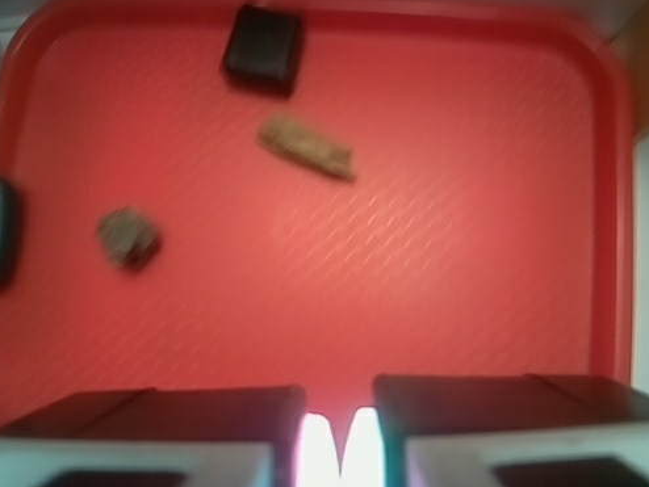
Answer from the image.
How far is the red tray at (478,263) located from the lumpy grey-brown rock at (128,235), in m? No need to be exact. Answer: 0.21
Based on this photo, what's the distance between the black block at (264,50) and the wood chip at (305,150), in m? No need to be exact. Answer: 0.07
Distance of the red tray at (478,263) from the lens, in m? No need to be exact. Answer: 0.26
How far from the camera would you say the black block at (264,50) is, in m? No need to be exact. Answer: 0.27
